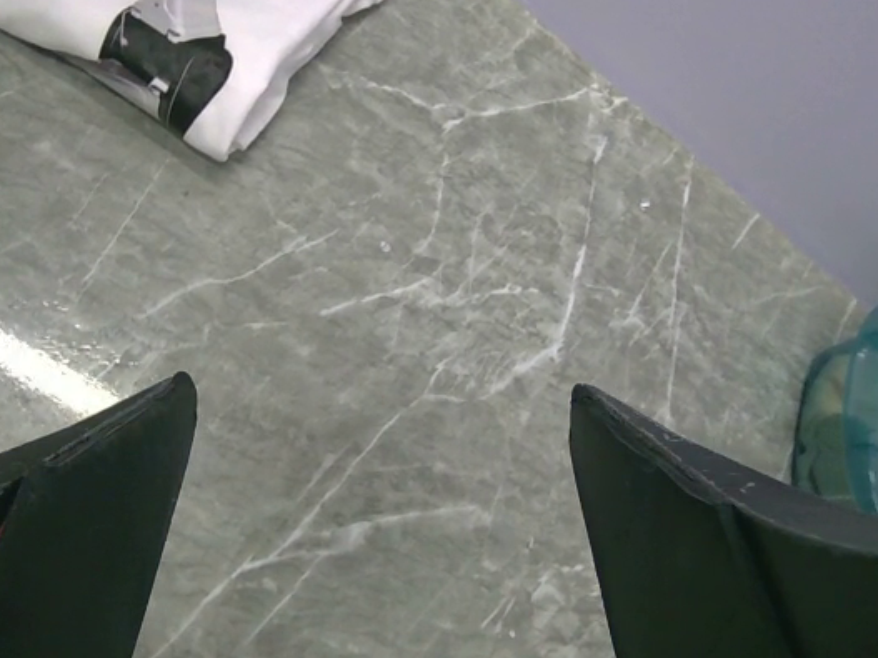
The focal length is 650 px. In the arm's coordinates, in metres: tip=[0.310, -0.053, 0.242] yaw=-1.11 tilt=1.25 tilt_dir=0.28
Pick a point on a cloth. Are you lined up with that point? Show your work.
Cloth: pixel (195, 14)
Going straight down, the gripper lands at: (192, 471)
Offset right in the picture ≈ -0.036 m
Offset up in the picture ≈ 0.241 m
Picture right, in the arm's axes = (cos(yaw), sin(yaw)) = (cos(-1.11), sin(-1.11)) = (0.445, -0.896)
Picture up, in the arm's axes = (-sin(yaw), cos(yaw)) = (0.896, 0.445)
Move = offset right · picture right + offset up · picture up = -0.036 · (0.445, -0.896) + 0.241 · (0.896, 0.445) = (0.200, 0.140) m
Target = tip + move = (0.310, -0.053) + (0.200, 0.140) = (0.510, 0.087) m
Distance to move = √(0.200² + 0.140²) = 0.244 m
Lined up (within 0.02 m)? 0.244 ≥ 0.02, so no
